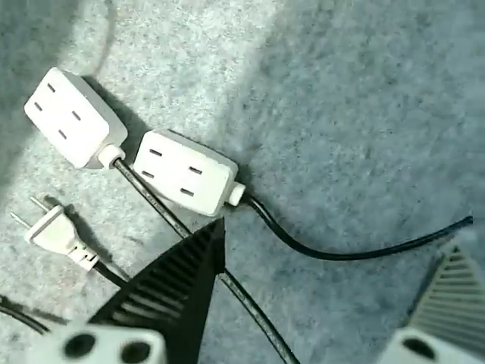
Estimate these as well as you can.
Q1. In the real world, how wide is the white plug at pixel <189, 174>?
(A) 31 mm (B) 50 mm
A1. A

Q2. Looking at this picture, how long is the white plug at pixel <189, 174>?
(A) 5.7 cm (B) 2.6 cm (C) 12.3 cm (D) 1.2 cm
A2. A

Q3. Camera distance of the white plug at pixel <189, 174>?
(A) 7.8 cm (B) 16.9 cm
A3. B

